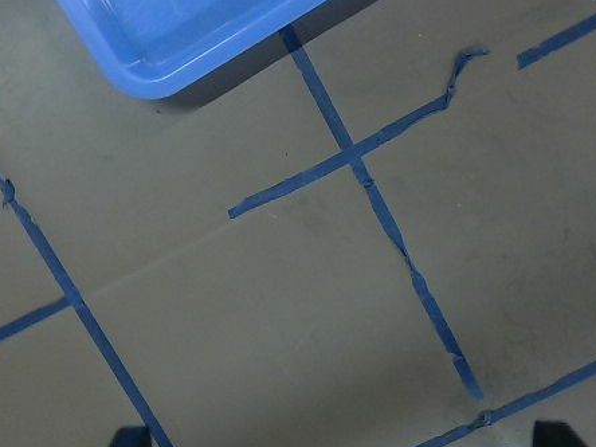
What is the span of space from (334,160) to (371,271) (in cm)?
9.0

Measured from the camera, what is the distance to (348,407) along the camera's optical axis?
49.9 cm

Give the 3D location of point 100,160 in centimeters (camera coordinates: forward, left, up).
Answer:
(46.3, 14.7, 4.7)

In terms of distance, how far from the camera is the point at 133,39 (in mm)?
445

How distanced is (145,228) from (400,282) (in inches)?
7.81

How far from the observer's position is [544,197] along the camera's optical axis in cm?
46.5

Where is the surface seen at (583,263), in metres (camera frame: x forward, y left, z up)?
(0.474, -0.216, -0.030)

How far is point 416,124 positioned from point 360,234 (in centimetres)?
9.1

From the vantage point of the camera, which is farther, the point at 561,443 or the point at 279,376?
the point at 279,376

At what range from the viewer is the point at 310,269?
477 mm

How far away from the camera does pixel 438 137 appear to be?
0.457 m

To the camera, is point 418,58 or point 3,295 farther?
point 3,295

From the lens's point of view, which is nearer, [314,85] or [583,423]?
[314,85]

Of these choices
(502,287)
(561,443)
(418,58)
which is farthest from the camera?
(502,287)

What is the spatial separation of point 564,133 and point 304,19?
0.206 metres

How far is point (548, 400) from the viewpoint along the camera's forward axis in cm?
49.6

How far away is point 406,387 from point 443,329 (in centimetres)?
5.5

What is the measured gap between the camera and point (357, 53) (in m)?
0.446

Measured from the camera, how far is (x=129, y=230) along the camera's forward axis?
1.553 ft

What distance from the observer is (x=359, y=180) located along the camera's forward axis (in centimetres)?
46.4

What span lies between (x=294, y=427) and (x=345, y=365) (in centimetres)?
6.6

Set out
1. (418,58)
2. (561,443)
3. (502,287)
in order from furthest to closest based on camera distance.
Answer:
(502,287) > (418,58) > (561,443)

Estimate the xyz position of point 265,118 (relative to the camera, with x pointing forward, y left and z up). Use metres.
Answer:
(0.456, 0.024, 0.077)
